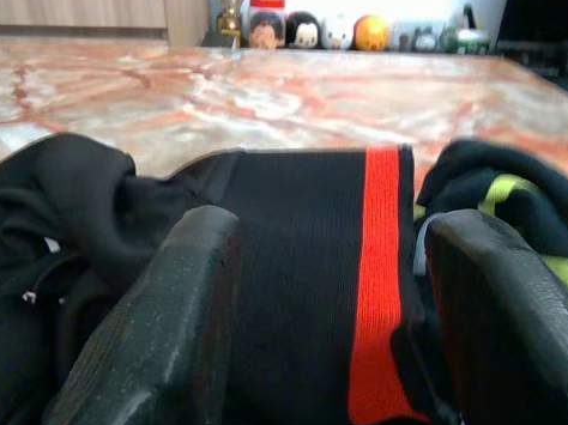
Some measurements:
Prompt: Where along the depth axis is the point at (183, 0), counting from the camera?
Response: 0.993 m

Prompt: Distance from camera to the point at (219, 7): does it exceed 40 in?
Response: yes

